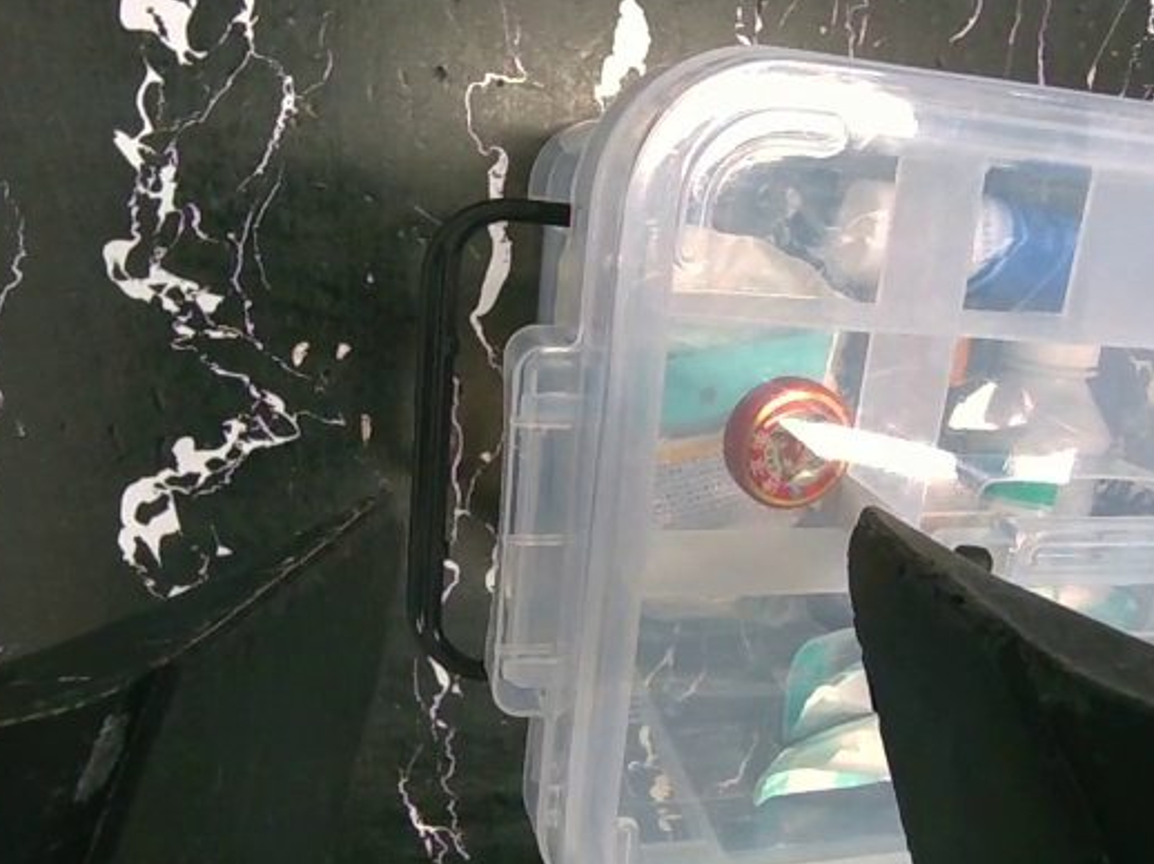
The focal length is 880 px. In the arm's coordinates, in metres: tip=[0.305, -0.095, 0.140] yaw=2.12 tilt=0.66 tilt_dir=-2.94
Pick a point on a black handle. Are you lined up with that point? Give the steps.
Black handle: pixel (435, 350)
Going straight down, the gripper lands at: (619, 521)
Gap right in the image ≈ -0.026 m
Gap up in the image ≈ 0.007 m
Image right, in the arm's axes = (cos(yaw), sin(yaw)) = (cos(2.12), sin(2.12)) = (-0.522, 0.853)
Image up, in the arm's axes = (-sin(yaw), cos(yaw)) = (-0.853, -0.522)
Move = gap right × image right + gap up × image up = -0.026 × (-0.522, 0.853) + 0.007 × (-0.853, -0.522) = (0.008, -0.026) m
Target = tip + move = (0.305, -0.095) + (0.008, -0.026) = (0.313, -0.121) m
Distance to move = √(0.008² + (-0.026)²) = 0.027 m
Lined up (within 0.02 m)? 0.027 ≥ 0.02, so no
